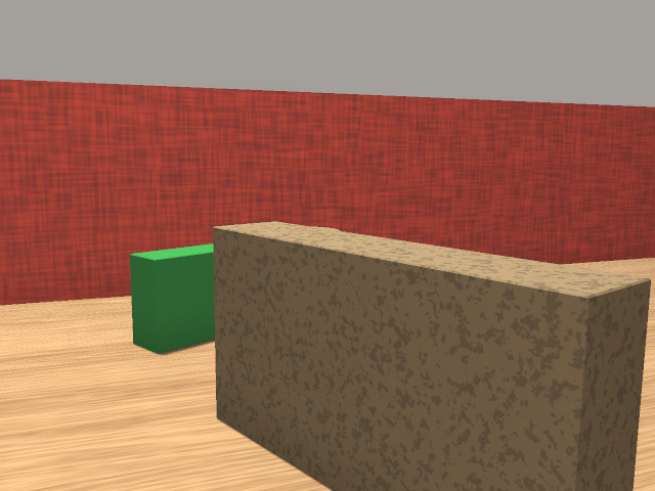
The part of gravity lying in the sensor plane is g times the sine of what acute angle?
81°
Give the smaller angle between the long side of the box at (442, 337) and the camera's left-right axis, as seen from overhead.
49°
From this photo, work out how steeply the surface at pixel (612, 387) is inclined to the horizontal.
90°
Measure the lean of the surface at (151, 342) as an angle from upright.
0°
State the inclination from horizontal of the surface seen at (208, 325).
90°
